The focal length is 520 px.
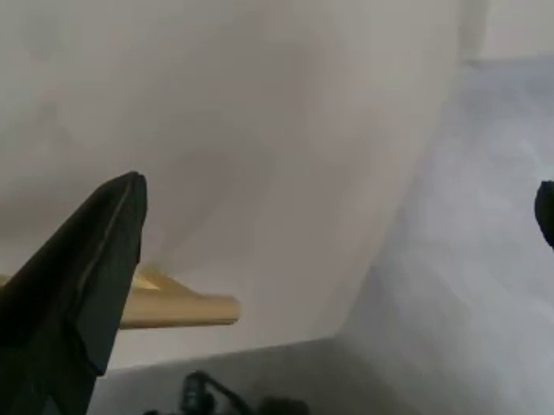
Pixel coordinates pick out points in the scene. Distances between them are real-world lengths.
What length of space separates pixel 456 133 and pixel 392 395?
0.396 meters

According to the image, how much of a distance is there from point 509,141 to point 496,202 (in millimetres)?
95

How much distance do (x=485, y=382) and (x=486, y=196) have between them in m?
0.260

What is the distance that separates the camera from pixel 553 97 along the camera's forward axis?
0.733 m

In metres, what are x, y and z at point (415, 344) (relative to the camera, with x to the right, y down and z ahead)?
(0.198, 0.195, 0.720)

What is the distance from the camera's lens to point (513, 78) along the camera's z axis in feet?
2.485

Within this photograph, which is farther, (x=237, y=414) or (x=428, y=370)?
(x=428, y=370)

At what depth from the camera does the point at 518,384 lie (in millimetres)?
669

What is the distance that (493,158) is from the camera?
740mm

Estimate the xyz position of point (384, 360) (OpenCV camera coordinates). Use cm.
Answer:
(15.5, 21.9, 73.0)

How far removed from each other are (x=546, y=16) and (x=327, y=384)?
1.826 ft

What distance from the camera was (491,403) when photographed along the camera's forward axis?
67.5 centimetres

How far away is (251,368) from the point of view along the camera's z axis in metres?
0.788

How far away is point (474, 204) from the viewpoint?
73.5 centimetres

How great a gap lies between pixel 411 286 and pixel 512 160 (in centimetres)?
23.6

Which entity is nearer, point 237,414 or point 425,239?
point 237,414

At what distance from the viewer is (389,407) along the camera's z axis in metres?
0.715

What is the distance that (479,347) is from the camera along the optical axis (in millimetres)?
694

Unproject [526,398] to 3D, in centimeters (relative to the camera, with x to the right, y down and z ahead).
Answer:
(33.2, 25.4, 66.3)

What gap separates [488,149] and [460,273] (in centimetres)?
19.0
